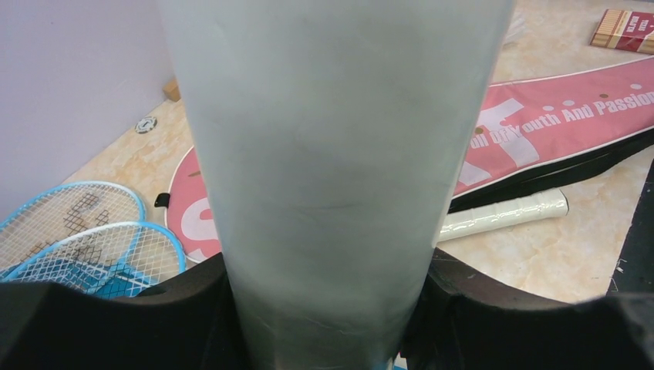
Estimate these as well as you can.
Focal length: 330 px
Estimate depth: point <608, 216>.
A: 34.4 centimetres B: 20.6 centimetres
A: 34.4 centimetres
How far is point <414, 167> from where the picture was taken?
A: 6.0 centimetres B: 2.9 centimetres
A: 6.0 centimetres
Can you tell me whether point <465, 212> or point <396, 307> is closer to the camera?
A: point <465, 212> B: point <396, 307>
B: point <396, 307>
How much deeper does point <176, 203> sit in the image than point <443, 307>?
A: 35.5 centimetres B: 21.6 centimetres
A: 35.5 centimetres
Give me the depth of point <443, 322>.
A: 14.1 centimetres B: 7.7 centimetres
B: 7.7 centimetres
